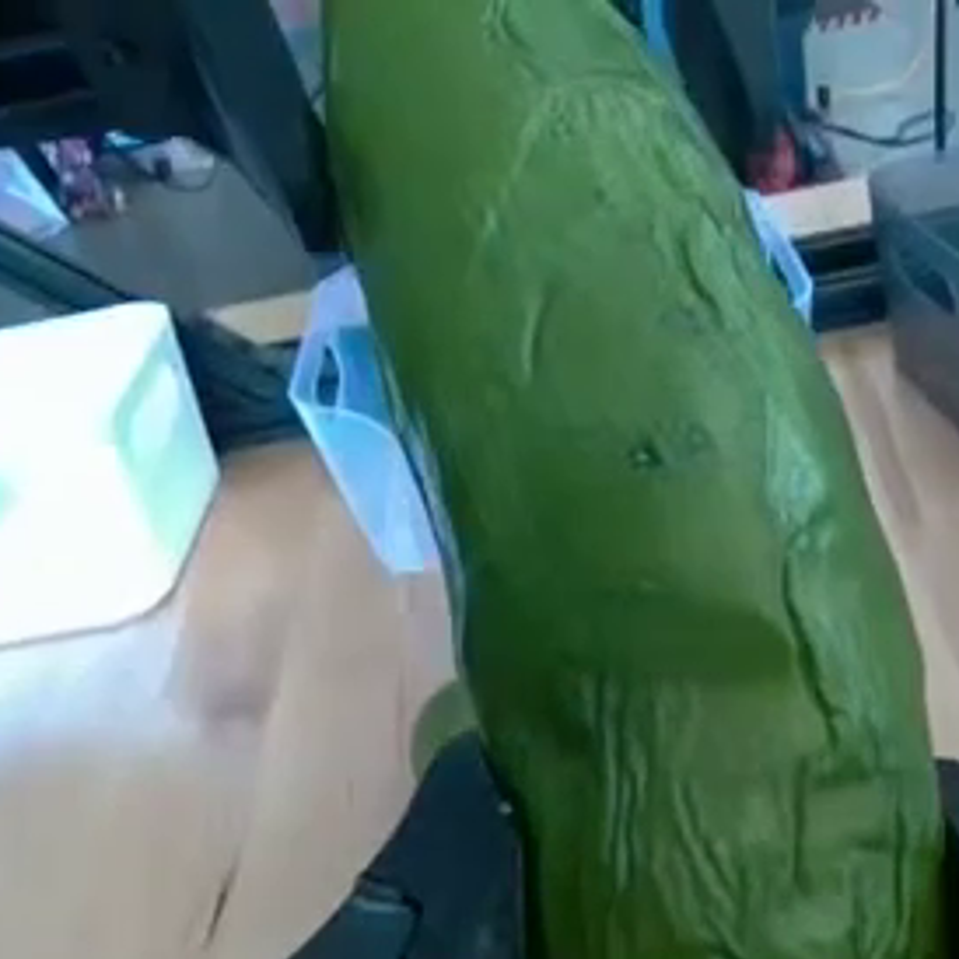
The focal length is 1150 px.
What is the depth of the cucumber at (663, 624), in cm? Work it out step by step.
True size ~ 3.4 cm
Opposite edges: (464, 670), (894, 572)
Apparent size = sqrt((894 - 464)**2 + (670 - 572)**2) = 441 px
Distance = focal length * true size / apparent size = 1150 * 3.4 / 441 = 8.9 cm
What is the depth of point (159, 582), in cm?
46.1
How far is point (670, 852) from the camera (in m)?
0.08
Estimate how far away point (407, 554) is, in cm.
45.2
